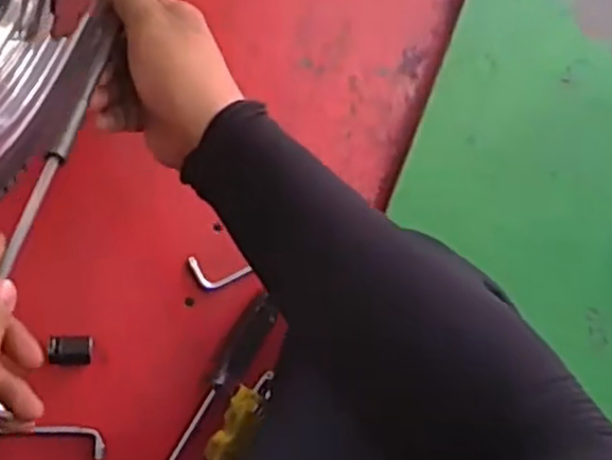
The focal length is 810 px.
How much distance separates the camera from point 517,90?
1.031 m

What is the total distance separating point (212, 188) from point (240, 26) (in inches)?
14.51

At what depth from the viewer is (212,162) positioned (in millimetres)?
470

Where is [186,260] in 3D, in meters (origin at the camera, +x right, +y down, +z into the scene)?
(-0.110, 0.028, 0.733)

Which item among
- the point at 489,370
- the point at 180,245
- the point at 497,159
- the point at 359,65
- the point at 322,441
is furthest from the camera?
the point at 497,159

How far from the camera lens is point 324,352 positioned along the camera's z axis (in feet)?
1.511

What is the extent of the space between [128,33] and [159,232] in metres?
0.276

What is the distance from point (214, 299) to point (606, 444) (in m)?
0.411

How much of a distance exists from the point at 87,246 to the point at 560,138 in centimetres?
60.2

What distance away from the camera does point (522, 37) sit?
3.416ft

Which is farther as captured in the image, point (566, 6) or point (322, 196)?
point (566, 6)

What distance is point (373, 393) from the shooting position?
443 millimetres

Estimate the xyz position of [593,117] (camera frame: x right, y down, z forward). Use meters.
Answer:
(0.337, -0.132, 1.057)

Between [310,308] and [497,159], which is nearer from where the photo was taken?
[310,308]

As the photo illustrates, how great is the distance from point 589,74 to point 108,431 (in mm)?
722

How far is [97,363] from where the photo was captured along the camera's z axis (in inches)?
27.22

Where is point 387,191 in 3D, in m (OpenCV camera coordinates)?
(0.074, -0.035, 0.797)

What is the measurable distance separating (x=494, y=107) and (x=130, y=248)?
50.3 cm

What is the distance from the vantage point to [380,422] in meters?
0.441

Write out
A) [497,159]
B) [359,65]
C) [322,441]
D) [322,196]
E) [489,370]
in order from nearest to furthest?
[489,370]
[322,196]
[322,441]
[359,65]
[497,159]

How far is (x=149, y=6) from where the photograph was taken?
480 millimetres

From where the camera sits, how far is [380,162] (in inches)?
31.91
